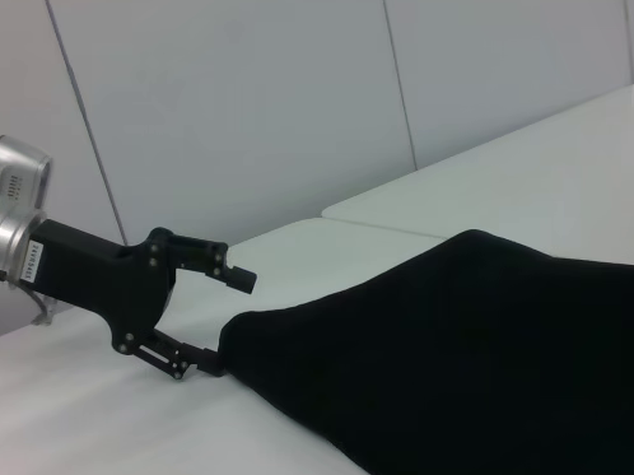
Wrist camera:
Of the spot at column 525, row 122 and the spot at column 576, row 248, the one with the larger depth is the spot at column 525, row 122.
Comparing how far the spot at column 516, row 21 and the spot at column 380, row 392 are from the camera, the nearer is the spot at column 380, row 392.
The spot at column 227, row 91 has a depth from the camera of 89.4 cm.
In the comparison between the spot at column 540, row 368 and the spot at column 628, row 19, the closer to the camera is the spot at column 540, row 368.
The spot at column 516, row 21 lies at a distance from the spot at column 227, row 91 of about 42.8 cm.
